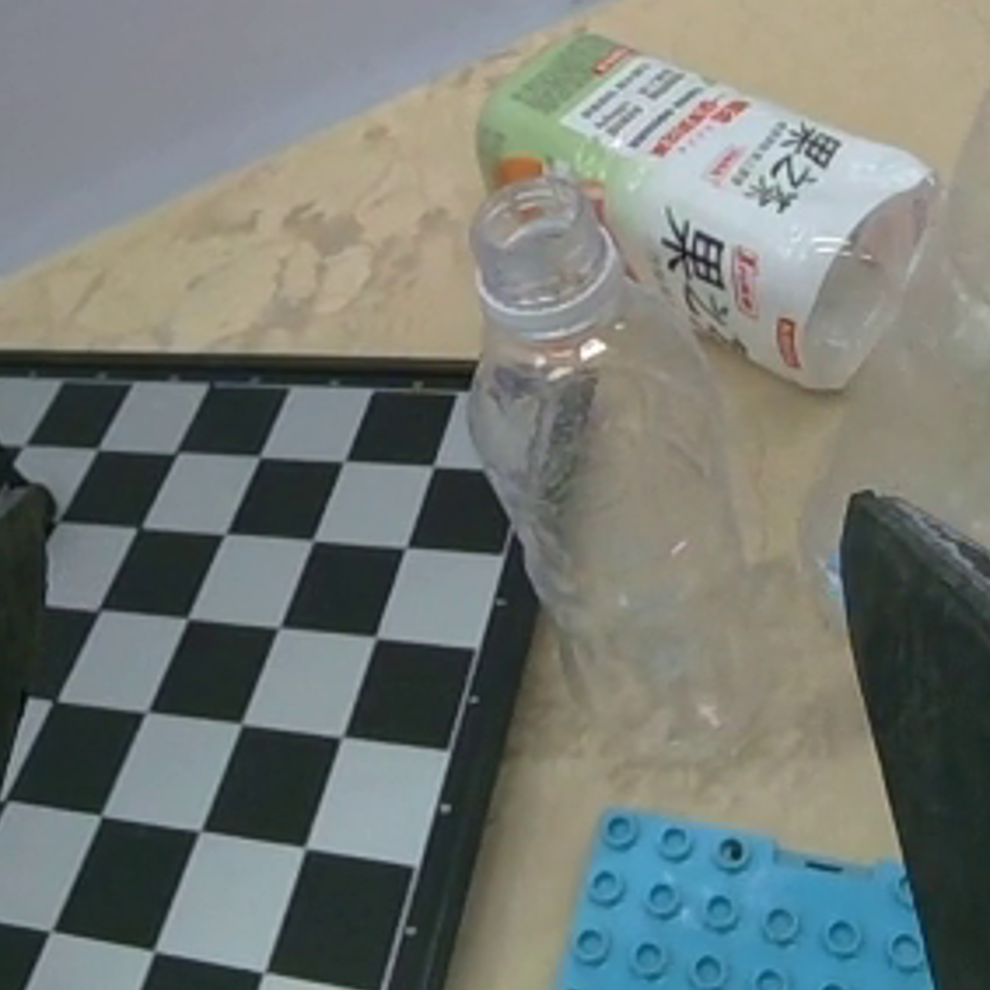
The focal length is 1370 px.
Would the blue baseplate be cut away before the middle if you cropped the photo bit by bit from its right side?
yes
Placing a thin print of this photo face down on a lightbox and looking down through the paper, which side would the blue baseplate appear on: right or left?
left
